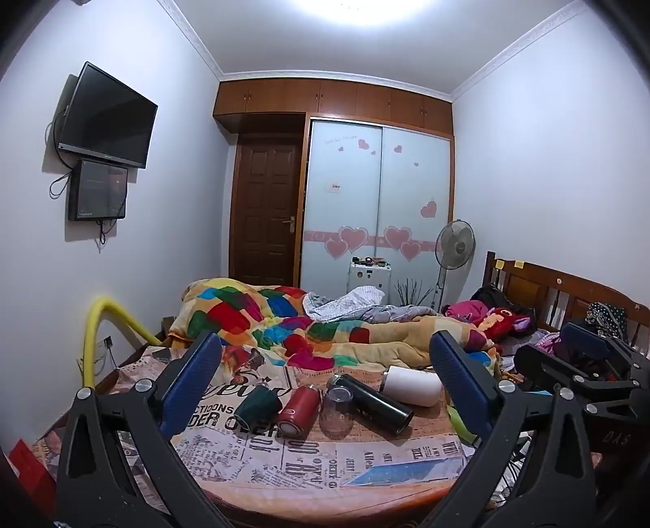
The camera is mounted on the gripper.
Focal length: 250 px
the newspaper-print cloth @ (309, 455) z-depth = 35.3 centimeters
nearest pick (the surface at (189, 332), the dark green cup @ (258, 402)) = the dark green cup @ (258, 402)
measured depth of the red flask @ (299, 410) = 41.1 centimeters
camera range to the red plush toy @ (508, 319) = 97.9 centimeters
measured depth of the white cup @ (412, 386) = 47.4 centimeters
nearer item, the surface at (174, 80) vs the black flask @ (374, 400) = the black flask @ (374, 400)
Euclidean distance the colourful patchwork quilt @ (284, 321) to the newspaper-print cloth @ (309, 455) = 76.9 centimeters
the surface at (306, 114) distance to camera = 212.3 centimeters
